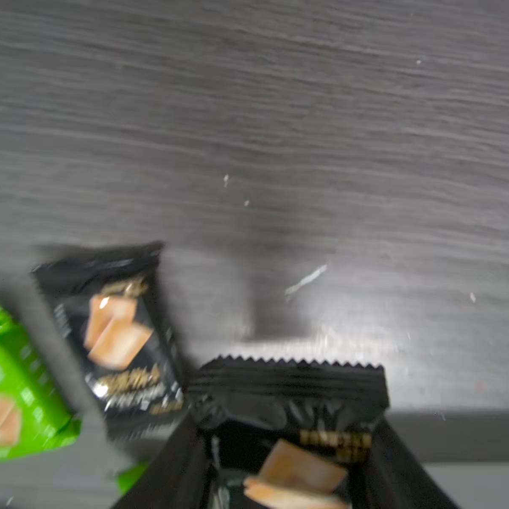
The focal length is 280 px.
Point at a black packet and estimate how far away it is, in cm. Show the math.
Position in the image: (118, 338)
Edges: (95, 251), (147, 431)
Span in pixels = sqrt((147 - 95)^2 + (431 - 251)^2) = 187 px
True span: about 8.7 cm
Depth = focal length * true span / span in pixels = 280 * 8.7 / 187 = 13.0 cm
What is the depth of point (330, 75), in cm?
11.0
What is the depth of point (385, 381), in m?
0.07
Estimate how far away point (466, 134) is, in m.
0.12
